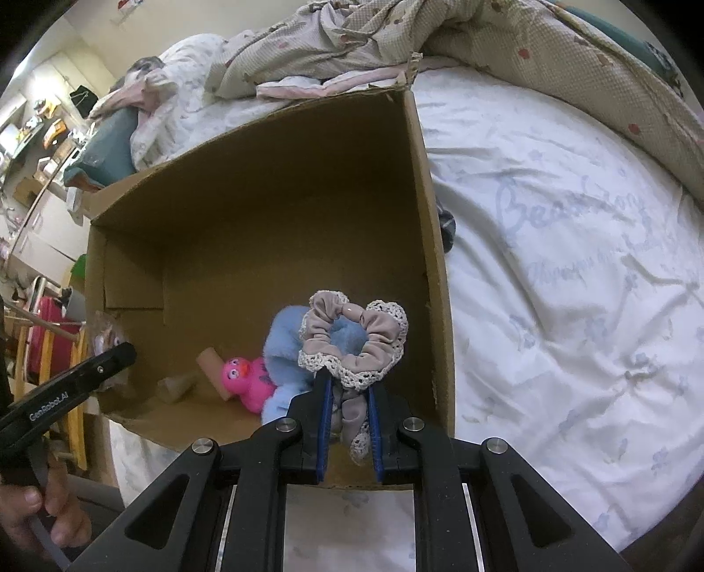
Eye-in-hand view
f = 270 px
The blue scrunchie at (x=286, y=339) is at a depth of 6.3 in.
A string stretched from the blue scrunchie at (x=286, y=339) to the duck at (x=247, y=381) would measure 2.0 in.
Of the duck at (x=247, y=381) and the spot at (x=240, y=229), the camera is closer to the duck at (x=247, y=381).
Of the spot at (x=169, y=257) and the spot at (x=289, y=300), the camera is closer to the spot at (x=289, y=300).
Looking at the spot at (x=152, y=391) and the spot at (x=275, y=385), the one further back is the spot at (x=152, y=391).
